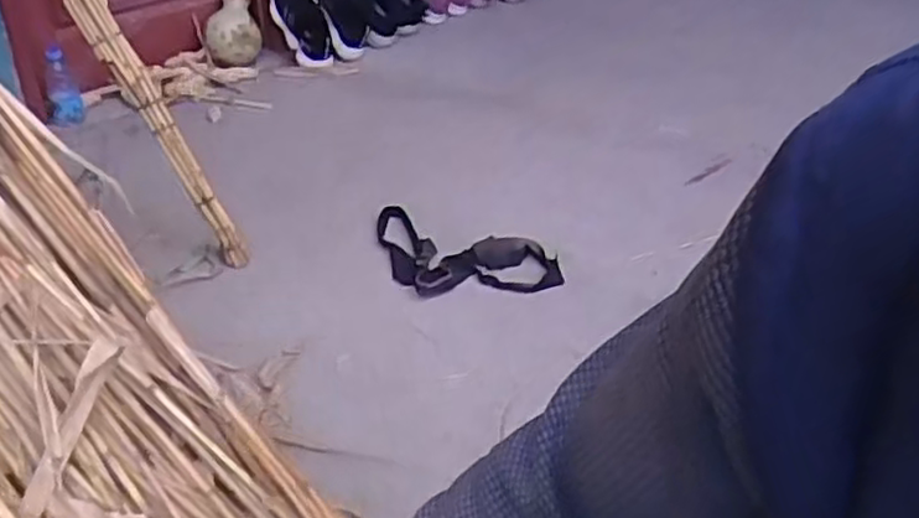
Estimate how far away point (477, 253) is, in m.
1.446
